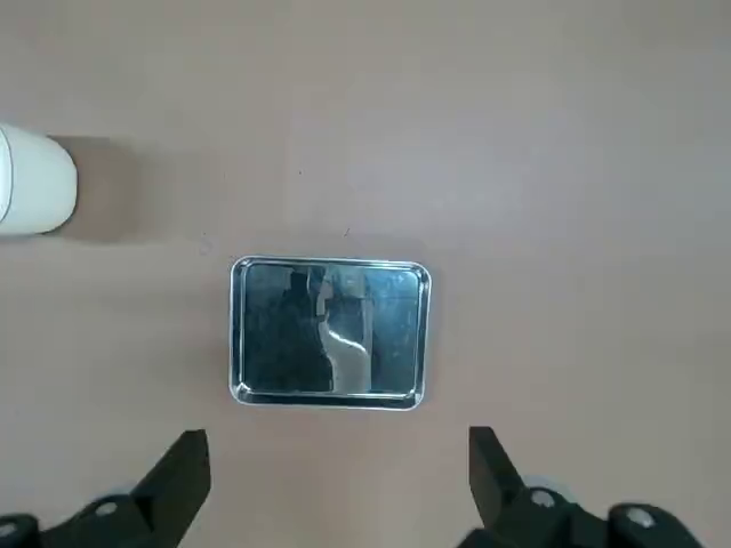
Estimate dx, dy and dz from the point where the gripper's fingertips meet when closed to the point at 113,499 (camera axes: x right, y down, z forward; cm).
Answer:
(-4.7, -0.6, -5.9)

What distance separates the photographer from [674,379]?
620 millimetres

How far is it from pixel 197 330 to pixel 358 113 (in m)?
0.364

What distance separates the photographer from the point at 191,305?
601 millimetres

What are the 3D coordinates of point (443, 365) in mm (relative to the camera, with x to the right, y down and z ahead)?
(107, 125, 615)

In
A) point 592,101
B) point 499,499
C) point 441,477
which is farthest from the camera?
point 441,477

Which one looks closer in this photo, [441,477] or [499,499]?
[499,499]

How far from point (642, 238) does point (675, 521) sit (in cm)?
61.2

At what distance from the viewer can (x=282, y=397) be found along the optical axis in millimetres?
609

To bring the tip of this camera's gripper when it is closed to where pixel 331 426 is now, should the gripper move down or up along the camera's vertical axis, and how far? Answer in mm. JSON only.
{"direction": "down", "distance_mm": 157}

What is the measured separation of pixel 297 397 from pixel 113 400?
0.843 ft

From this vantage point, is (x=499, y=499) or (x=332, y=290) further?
(x=332, y=290)

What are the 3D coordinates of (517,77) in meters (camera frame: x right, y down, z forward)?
(0.199, -0.262, 0.578)

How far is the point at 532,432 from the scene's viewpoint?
625 mm

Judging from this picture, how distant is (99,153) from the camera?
0.580 metres

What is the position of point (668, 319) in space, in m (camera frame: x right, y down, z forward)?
(0.421, 0.060, 0.612)

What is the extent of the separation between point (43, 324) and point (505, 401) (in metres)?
0.646

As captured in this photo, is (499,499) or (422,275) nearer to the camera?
(499,499)

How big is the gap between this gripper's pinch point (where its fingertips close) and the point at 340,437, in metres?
0.499

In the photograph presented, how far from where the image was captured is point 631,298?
1.997ft

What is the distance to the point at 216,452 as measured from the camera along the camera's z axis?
24.43 inches

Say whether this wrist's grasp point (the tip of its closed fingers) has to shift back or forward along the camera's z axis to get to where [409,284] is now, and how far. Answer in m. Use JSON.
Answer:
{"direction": "forward", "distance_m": 0.441}

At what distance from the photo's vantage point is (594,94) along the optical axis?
58.2 centimetres

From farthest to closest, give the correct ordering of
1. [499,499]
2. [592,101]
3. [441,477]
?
[441,477] → [592,101] → [499,499]

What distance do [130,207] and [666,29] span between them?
74.4 centimetres

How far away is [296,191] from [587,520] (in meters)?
0.539

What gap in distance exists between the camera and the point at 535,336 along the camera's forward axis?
24.10 inches
